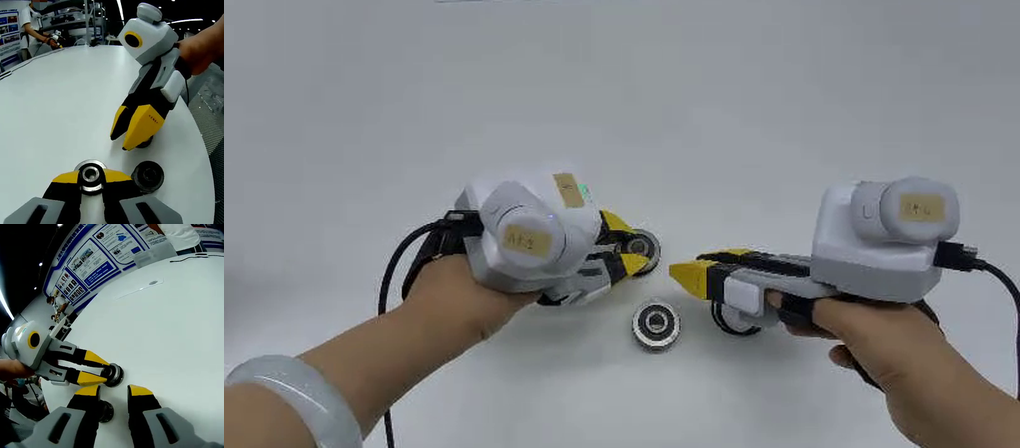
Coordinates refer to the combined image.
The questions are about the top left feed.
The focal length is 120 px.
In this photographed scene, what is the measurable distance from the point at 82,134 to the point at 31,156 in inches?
3.69

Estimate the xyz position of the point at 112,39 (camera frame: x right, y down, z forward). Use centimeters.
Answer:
(17.3, -279.3, 381.3)

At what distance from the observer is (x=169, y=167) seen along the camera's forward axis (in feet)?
0.481

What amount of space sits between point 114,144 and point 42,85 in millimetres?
318

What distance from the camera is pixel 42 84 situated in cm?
34.5

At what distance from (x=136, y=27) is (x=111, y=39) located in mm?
4554

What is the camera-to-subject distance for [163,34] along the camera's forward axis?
0.104 meters

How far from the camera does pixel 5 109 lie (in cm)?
22.6

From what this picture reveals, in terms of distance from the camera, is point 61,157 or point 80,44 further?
point 80,44

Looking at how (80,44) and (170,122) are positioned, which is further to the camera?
(80,44)

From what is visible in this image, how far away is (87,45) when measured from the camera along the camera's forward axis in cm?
129.8

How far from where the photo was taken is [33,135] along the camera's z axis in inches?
6.74

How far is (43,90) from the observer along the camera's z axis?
0.309 m

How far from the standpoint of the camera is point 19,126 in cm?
18.4

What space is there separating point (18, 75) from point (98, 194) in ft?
2.278

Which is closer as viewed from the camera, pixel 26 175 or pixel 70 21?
pixel 26 175

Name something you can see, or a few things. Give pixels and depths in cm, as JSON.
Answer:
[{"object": "metal wheel", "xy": [91, 174], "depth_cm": 12.3}]

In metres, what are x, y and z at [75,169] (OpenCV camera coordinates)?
(-0.040, 0.067, 0.117)
